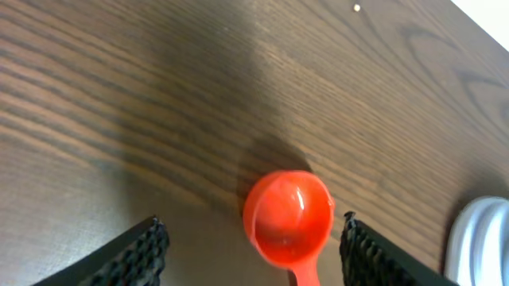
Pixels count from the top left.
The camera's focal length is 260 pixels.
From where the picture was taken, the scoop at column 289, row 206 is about 7.9 inches away.
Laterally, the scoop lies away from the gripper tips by 1.0 inches to the right.
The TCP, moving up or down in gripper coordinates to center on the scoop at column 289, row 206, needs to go 2.4 inches down.
